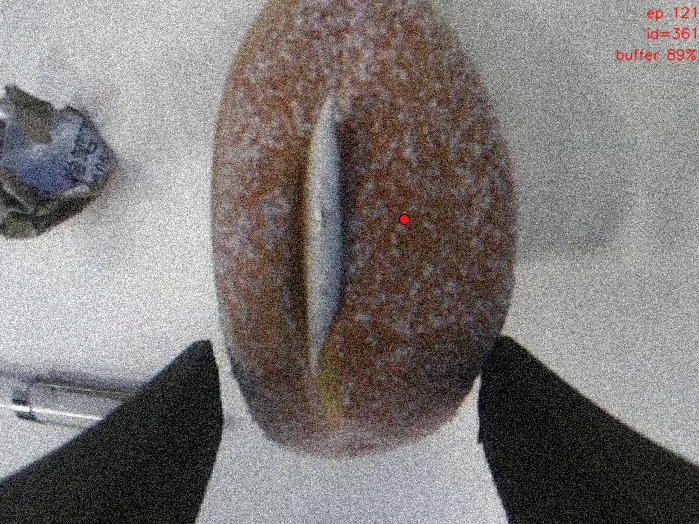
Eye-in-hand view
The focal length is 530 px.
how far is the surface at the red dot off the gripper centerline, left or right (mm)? 10 millimetres right
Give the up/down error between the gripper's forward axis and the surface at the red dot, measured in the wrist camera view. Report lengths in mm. 40 millimetres up
